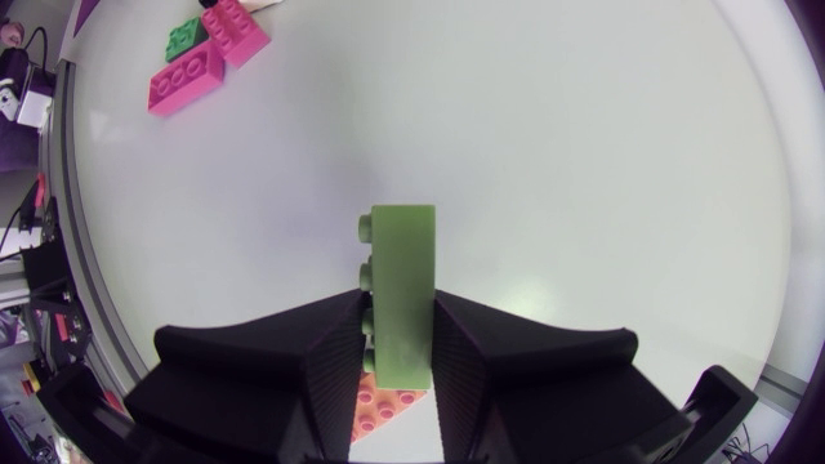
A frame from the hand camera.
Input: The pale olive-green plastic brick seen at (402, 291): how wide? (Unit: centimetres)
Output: 2.2 centimetres
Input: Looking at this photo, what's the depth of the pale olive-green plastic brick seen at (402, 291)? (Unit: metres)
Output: 0.101 metres
